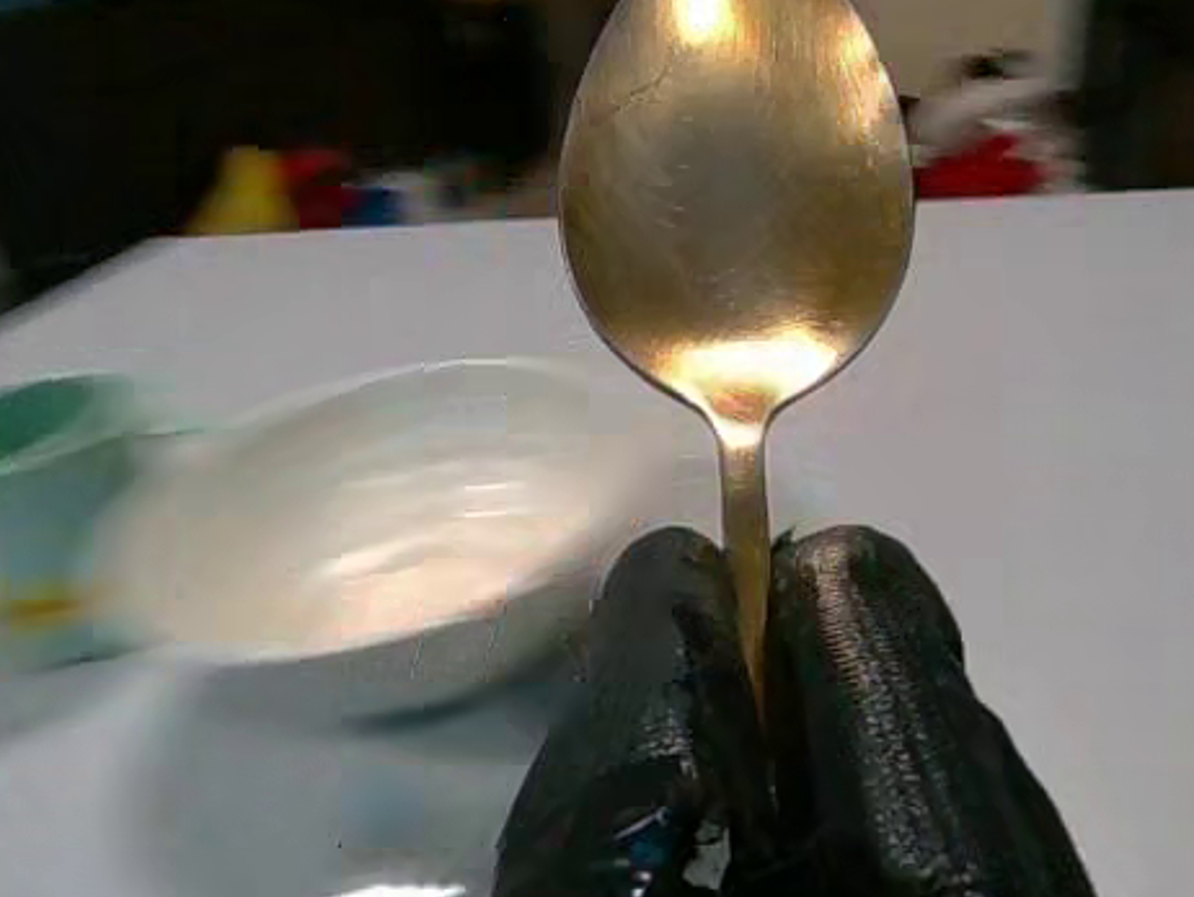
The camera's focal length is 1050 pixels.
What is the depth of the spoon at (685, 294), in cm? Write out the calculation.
Physical size ≈ 3.6 cm
Opposite edges: (569, 259), (860, 349)
Apparent size = √((860 − 569)² + (349 − 259)²) = 305 px
Distance from the camera = focal length × physical size ÷ apparent size = 1050 × 3.6 ÷ 305 = 12.4 cm
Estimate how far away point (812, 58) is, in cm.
12.3
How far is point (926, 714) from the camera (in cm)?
6.8
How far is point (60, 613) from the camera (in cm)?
35.3
